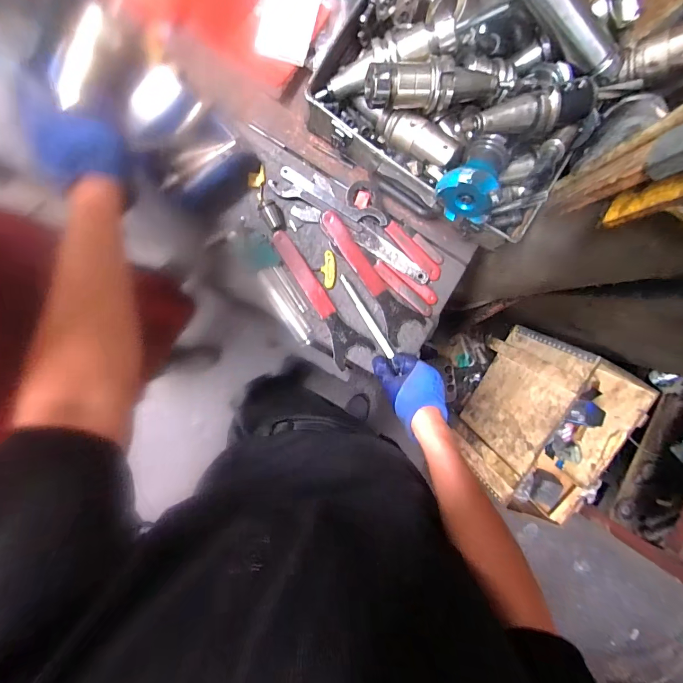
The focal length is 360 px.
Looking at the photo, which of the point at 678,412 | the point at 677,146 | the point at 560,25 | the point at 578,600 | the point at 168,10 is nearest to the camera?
the point at 677,146

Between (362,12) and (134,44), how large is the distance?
327 millimetres

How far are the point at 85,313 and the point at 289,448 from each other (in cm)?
25.7

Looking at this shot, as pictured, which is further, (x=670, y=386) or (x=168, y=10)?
(x=670, y=386)

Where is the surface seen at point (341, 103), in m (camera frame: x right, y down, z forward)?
(0.000, -0.352, 0.529)

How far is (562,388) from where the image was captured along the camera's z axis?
1028 millimetres

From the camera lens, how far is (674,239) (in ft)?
1.561

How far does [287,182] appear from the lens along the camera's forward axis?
571mm

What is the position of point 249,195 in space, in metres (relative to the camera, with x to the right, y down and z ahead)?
(-0.144, -0.228, 0.559)

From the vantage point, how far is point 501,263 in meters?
0.792

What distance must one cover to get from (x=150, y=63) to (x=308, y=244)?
34.0 centimetres

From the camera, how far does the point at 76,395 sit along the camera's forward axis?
0.306m

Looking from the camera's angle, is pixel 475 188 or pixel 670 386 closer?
pixel 475 188

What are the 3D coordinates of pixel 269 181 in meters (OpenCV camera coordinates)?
(-0.112, -0.249, 0.559)

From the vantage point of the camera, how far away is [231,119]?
552 mm

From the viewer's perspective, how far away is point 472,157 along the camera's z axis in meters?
0.495

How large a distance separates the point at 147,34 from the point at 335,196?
0.346 metres

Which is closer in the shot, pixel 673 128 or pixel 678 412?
pixel 673 128

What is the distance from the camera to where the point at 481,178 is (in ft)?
1.487

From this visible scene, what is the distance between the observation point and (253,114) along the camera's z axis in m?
0.554

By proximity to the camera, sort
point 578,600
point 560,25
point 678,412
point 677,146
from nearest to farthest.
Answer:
point 677,146 → point 560,25 → point 678,412 → point 578,600

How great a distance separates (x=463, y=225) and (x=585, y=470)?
979 millimetres

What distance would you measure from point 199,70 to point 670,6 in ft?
2.123
